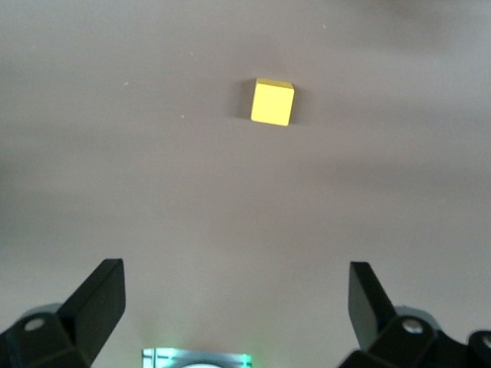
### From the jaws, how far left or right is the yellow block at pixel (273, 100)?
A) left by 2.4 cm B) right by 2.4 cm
B

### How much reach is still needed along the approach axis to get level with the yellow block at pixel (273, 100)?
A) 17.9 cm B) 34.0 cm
B

